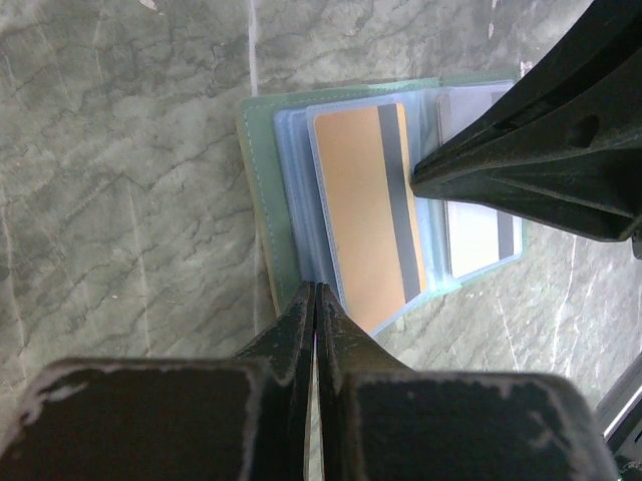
[request] Give the depth of the spot at pixel [261, 42] relative to the camera. (Unit: m)
[reply] 0.137 m
[request] Give the depth of the spot at pixel [404, 312] relative to the camera. (Unit: m)
[reply] 0.177 m
[request] Give the depth of the spot at pixel [430, 52] relative to the camera. (Unit: m)
[reply] 0.177 m
[request] Give the depth of the spot at pixel [560, 24] relative to the camera. (Unit: m)
[reply] 0.222 m
[request] Give the depth of the spot at pixel [157, 90] relative to the camera. (Unit: m)
[reply] 0.123 m
